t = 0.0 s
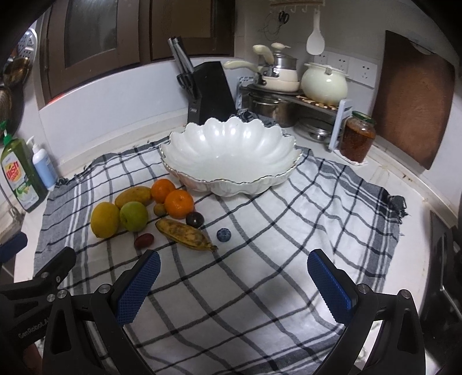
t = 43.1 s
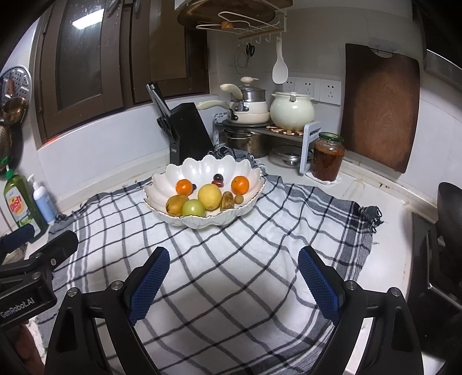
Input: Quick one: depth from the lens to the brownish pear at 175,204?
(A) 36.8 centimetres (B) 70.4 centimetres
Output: A
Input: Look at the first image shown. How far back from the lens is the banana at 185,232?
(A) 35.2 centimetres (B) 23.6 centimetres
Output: B
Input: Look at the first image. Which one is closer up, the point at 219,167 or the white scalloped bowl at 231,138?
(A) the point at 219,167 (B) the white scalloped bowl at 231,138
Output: A
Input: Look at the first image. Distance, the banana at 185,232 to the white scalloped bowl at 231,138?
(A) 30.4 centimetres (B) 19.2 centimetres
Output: A
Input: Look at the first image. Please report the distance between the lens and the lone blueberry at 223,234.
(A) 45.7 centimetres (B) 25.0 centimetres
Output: B
